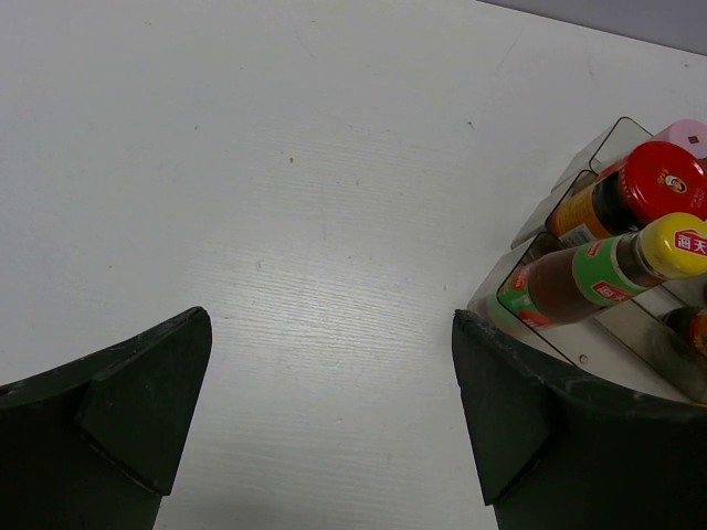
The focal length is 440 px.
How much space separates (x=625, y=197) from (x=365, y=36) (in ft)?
1.01

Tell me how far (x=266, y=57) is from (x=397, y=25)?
148mm

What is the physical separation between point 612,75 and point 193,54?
46.0 centimetres

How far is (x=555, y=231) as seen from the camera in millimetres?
367

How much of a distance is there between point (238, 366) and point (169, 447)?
23.5cm

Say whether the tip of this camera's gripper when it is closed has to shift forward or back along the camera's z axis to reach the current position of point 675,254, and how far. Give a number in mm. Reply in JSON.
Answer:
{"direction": "forward", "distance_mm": 59}

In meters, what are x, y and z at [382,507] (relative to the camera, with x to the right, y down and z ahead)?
(0.029, 0.185, 0.334)

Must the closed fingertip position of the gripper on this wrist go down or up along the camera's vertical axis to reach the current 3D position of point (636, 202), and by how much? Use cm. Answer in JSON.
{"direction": "up", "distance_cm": 6.1}

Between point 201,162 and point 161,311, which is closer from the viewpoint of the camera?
point 161,311

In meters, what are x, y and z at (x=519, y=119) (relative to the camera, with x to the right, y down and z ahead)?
(0.184, -0.158, 0.455)

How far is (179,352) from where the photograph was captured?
123 millimetres

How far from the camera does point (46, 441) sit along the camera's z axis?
2.74 inches

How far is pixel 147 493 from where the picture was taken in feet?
0.34

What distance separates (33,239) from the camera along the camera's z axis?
1.151 feet

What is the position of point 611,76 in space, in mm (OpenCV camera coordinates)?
(305, -220, 491)

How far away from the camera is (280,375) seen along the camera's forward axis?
35.0cm

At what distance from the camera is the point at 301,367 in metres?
0.35

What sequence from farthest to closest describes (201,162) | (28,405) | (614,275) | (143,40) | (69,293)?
1. (143,40)
2. (201,162)
3. (69,293)
4. (614,275)
5. (28,405)

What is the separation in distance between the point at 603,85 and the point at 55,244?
578mm

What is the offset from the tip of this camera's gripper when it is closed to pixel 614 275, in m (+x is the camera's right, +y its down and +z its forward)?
(0.157, -0.013, 0.092)

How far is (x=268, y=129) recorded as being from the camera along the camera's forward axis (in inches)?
16.09

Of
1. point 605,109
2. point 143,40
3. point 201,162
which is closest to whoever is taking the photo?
point 201,162

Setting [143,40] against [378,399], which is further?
[143,40]

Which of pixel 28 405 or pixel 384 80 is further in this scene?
pixel 384 80

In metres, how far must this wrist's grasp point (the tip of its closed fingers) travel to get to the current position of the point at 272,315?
0.22

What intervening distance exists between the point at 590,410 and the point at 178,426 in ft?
0.34

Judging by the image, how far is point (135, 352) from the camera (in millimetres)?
100
